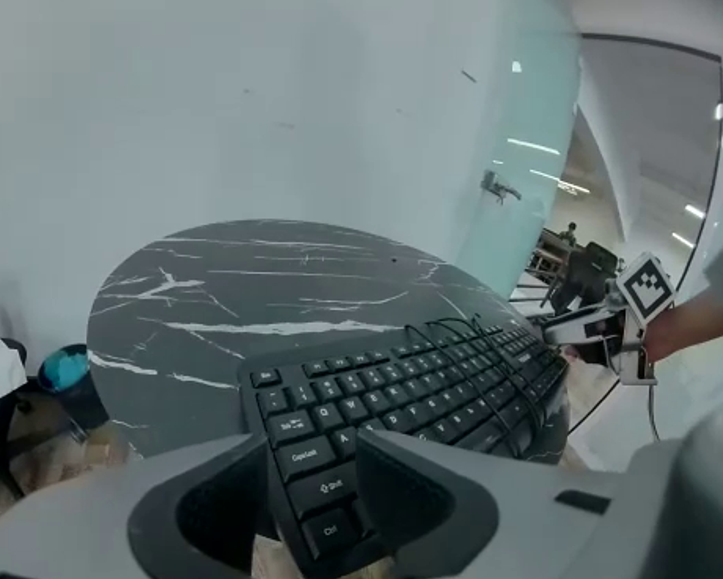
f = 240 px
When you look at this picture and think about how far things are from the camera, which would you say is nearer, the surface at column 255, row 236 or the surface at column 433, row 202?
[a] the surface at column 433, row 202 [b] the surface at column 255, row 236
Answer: [b]
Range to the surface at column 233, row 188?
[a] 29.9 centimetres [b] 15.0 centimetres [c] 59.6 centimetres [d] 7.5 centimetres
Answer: [c]
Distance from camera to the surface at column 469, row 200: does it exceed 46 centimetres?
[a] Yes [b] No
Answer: [a]
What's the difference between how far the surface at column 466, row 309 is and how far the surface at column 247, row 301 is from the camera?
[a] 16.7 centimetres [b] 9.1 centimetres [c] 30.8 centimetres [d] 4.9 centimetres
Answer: [a]
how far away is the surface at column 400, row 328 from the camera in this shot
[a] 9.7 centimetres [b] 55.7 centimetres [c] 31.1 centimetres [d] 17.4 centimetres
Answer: [c]
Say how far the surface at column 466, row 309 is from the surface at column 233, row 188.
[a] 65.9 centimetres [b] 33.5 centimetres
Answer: [a]
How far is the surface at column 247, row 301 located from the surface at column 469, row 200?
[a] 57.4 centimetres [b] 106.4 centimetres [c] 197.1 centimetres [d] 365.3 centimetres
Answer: [b]
